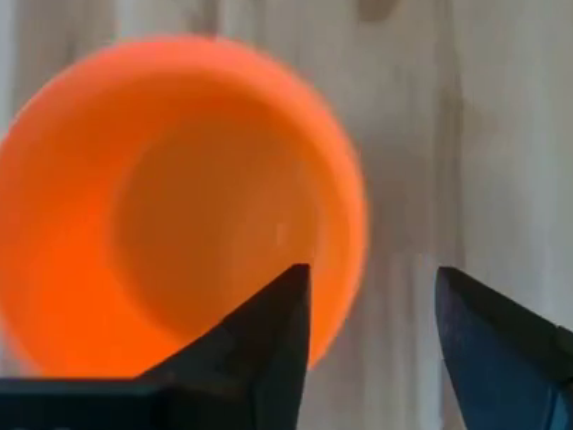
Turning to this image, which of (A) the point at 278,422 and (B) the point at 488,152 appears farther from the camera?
(B) the point at 488,152

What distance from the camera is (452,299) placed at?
0.089 metres

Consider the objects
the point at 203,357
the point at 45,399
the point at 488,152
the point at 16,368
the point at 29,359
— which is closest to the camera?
the point at 45,399

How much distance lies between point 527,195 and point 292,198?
0.294 feet

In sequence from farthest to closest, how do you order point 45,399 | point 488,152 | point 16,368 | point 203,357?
point 16,368 → point 488,152 → point 203,357 → point 45,399

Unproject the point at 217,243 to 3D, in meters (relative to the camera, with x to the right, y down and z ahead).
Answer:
(-0.026, 0.011, 0.181)

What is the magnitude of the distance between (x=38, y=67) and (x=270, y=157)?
4.16 inches

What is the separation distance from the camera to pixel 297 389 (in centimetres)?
8.9

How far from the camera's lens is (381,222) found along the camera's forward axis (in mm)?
173

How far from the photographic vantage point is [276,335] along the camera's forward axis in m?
0.070

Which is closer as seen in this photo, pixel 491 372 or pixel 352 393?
pixel 491 372

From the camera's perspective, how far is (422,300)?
0.554ft

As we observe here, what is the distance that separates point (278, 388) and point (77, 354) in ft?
0.354

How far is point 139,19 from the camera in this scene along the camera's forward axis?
0.195m

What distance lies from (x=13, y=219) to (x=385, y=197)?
0.127 m

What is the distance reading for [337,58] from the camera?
18.0cm

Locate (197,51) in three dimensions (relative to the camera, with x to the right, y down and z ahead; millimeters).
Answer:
(-27, -51, 146)

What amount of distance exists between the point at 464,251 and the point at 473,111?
0.178ft

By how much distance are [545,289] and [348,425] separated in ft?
0.294

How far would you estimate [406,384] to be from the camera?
0.551ft

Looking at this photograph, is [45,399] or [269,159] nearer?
[45,399]

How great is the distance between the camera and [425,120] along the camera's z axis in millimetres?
173

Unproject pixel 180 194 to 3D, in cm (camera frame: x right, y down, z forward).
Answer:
(-4.1, -0.8, 18.4)
